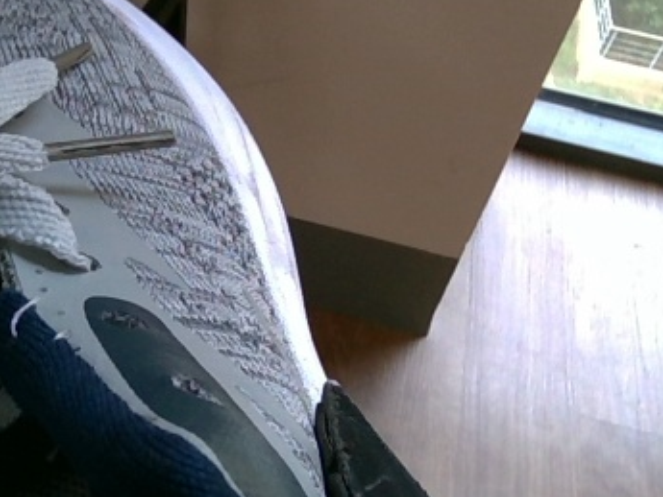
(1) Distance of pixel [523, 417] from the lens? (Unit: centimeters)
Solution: From the lens, pixel [523, 417] is about 70.4 cm away.
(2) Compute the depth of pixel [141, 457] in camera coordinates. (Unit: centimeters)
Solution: Measured from the camera, pixel [141, 457] is 5.8 cm away.
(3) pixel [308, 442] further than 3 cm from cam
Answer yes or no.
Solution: yes
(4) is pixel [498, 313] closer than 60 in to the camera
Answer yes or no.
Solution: yes
